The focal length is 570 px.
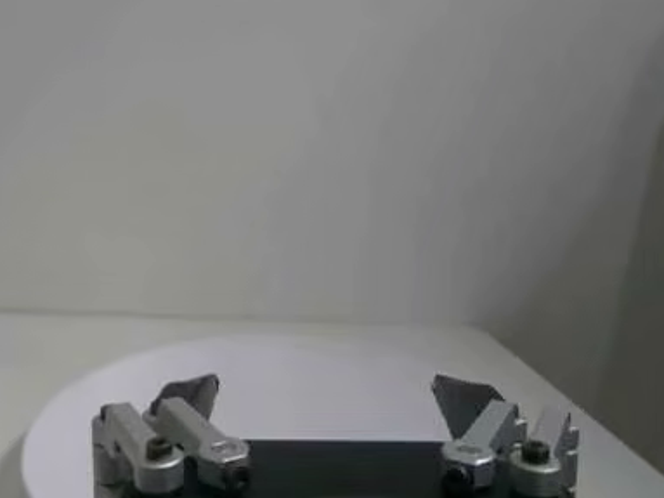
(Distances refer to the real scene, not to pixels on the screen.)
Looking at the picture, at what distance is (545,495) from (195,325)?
527mm

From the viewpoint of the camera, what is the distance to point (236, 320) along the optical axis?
0.66 meters

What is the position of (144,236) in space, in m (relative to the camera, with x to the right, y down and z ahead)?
(-0.212, -0.014, 0.632)

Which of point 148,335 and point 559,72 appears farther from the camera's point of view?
point 559,72

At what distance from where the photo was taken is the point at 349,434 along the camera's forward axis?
413 millimetres

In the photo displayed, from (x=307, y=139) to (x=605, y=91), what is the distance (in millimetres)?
359

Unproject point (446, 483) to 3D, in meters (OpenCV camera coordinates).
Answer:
(0.029, 0.060, 0.147)

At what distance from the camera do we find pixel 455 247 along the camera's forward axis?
69.4cm

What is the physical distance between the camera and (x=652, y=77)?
69.2 cm

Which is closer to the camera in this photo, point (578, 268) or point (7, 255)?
point (7, 255)

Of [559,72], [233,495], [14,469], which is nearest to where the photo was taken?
[233,495]

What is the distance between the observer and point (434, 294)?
0.70 metres

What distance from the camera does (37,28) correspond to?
0.58 meters

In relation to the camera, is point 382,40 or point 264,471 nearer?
point 264,471

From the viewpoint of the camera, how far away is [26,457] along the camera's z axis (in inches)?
11.99

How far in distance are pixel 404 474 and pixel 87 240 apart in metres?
0.56

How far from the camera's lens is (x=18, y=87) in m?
0.58

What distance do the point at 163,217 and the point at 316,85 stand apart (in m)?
0.23

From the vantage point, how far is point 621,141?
702 millimetres

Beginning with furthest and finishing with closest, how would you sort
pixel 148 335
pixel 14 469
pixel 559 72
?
1. pixel 559 72
2. pixel 148 335
3. pixel 14 469

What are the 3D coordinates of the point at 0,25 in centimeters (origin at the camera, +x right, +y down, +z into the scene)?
(-34.6, -23.3, 57.1)

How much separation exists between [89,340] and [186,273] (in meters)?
0.14

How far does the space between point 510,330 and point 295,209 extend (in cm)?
31.5
